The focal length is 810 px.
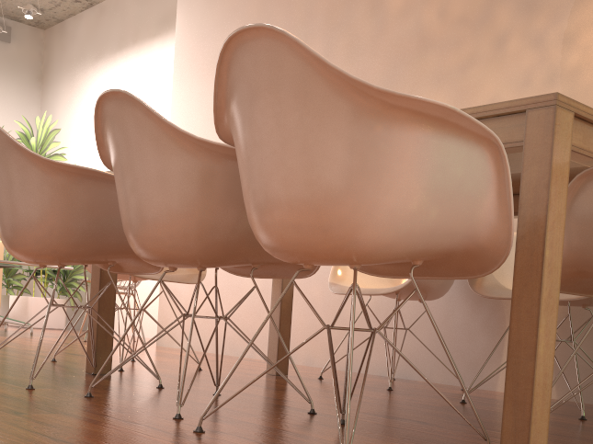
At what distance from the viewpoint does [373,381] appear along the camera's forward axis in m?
3.93

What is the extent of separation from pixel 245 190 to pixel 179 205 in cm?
42

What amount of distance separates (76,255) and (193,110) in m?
3.42

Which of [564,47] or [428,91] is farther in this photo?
[428,91]

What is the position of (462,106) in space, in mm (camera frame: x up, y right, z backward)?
(573, 838, -4203)

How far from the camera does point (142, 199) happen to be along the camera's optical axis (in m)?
2.27

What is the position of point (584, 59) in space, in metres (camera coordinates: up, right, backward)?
(0.71, 1.28, -3.72)

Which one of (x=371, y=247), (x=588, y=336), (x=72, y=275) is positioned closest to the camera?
(x=371, y=247)

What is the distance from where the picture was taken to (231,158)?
2.20 meters

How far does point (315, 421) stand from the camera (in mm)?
2204

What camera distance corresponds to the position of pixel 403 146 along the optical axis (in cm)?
164

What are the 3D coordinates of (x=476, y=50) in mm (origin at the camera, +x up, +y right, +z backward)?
(840, 896, -4187)

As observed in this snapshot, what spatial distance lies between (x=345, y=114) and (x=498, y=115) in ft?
1.56

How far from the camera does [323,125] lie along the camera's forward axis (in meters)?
1.65

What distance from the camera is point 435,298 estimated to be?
12.4 ft

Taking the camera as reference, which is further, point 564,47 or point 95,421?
point 564,47

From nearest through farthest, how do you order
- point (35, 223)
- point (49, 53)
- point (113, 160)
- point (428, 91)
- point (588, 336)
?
1. point (113, 160)
2. point (35, 223)
3. point (588, 336)
4. point (428, 91)
5. point (49, 53)

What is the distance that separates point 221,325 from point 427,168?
399 centimetres

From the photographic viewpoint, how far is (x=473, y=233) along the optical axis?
181 cm

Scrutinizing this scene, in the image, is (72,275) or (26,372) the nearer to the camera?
(26,372)

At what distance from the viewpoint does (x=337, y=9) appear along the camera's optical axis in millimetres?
5010

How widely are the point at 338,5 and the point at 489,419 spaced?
3.12 metres

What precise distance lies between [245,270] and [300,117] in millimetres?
1084
